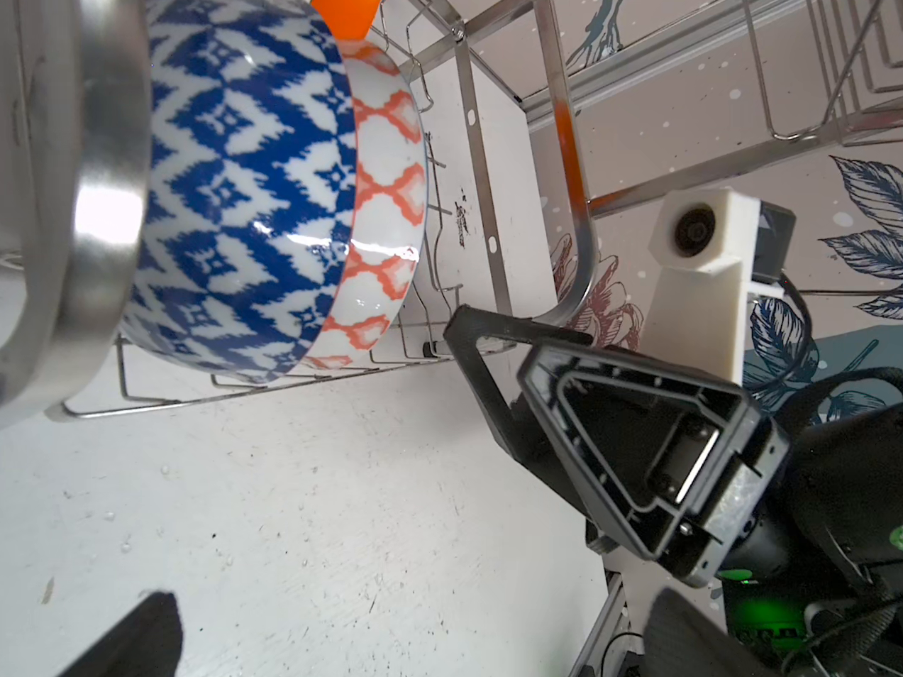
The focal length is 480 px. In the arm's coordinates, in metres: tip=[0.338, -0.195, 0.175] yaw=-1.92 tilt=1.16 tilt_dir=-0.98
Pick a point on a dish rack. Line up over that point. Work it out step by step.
Dish rack: at (84, 219)
Going straight down, the gripper lands at: (64, 578)
Gap right in the picture ~ -0.064 m, after correcting for the viewing angle (in raw pixels, the point is right of the landing spot)
Gap up in the picture ~ 0.058 m
Picture right, in the arm's axes = (cos(yaw), sin(yaw)) = (cos(-1.92), sin(-1.92)) = (-0.342, -0.940)
Picture up, in the arm's axes = (-sin(yaw), cos(yaw)) = (0.940, -0.342)
Move = gap right * picture right + gap up * picture up = -0.064 * (-0.342, -0.940) + 0.058 * (0.940, -0.342) = (0.076, 0.040) m
New position = tip + move = (0.338, -0.195) + (0.076, 0.040) = (0.414, -0.155) m
Length of the move = sqrt(0.076**2 + 0.040**2) = 0.086 m
Lined up before the move (within 0.02 m)? 0.086 >= 0.02, so no
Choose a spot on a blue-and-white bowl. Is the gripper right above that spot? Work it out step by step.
Blue-and-white bowl: at (254, 122)
Going straight down, the gripper lands at: (64, 578)
Gap right in the picture ~ -0.038 m, after correcting for the viewing angle (in raw pixels, the point is right of the landing spot)
Gap up in the picture ~ 0.095 m
Picture right, in the arm's axes = (cos(yaw), sin(yaw)) = (cos(-1.92), sin(-1.92)) = (-0.342, -0.940)
Picture up, in the arm's axes = (-sin(yaw), cos(yaw)) = (0.940, -0.342)
Move = gap right * picture right + gap up * picture up = -0.038 * (-0.342, -0.940) + 0.095 * (0.940, -0.342) = (0.102, 0.003) m
New position = tip + move = (0.338, -0.195) + (0.102, 0.003) = (0.440, -0.192) m
Length of the move = sqrt(0.102**2 + 0.003**2) = 0.102 m
Lined up (within 0.02 m)? 0.102 >= 0.02, so no
